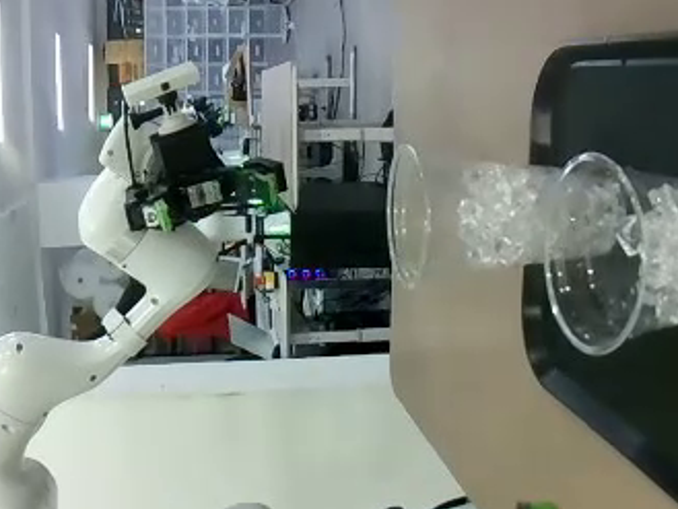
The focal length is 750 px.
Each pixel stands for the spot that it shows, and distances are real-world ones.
Query: Let me check the distance from point x=643, y=27 to point x=149, y=34. Answer in a sentence.
Result: Going straight from point x=643, y=27 to point x=149, y=34 covers 555.5 cm.
Query: Depth to point x=477, y=338, please. Answer in a sentence.
Result: From the lens, point x=477, y=338 is about 84.6 cm away.
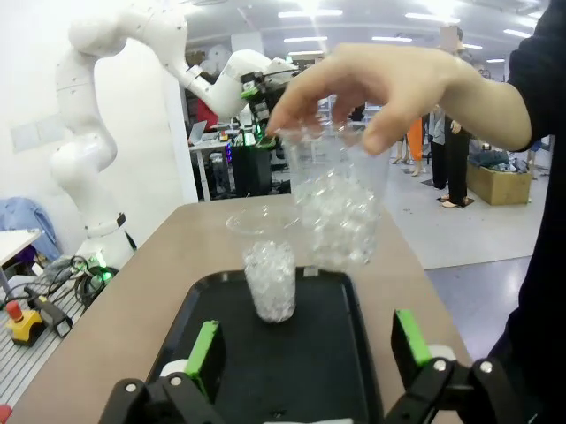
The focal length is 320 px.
Query: Let me check the distance from point x=418, y=38 to point x=213, y=154. Answer in a sentence.
Result: Going straight from point x=418, y=38 to point x=213, y=154 covers 441.1 cm.
Query: Depth to point x=516, y=299, please. Answer in a sentence.
Result: From the lens, point x=516, y=299 is about 155.4 cm away.
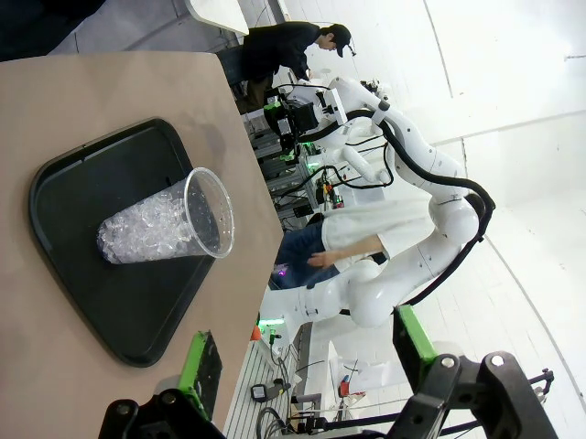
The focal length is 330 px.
Query: Let me check the distance from point x=354, y=158 to point x=548, y=222. Answer in a sentence.
Result: Going straight from point x=354, y=158 to point x=548, y=222 covers 285.0 cm.
Query: Depth to point x=562, y=401, please. Answer in a sentence.
Result: From the lens, point x=562, y=401 is about 157.9 cm away.
